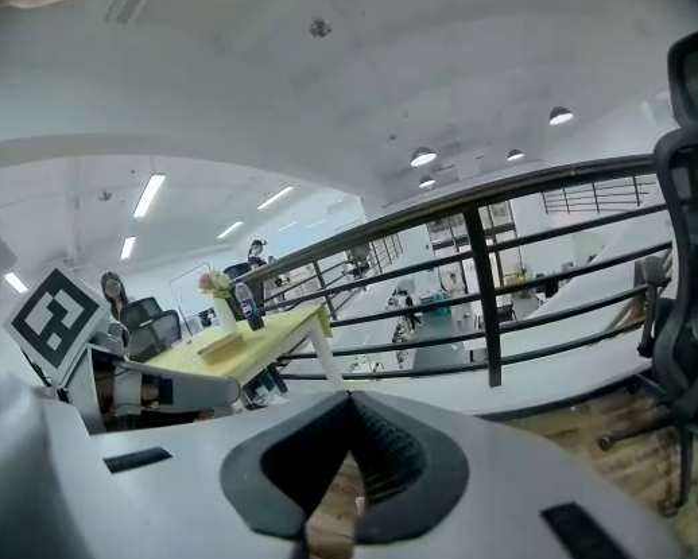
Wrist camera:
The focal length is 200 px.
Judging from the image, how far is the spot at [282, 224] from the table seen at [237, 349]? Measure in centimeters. 569.9 cm
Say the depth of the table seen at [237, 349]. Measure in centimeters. 60.6 cm
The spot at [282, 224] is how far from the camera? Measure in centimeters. 574.9 cm
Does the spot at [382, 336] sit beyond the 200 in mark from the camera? no
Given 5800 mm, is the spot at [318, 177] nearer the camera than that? yes
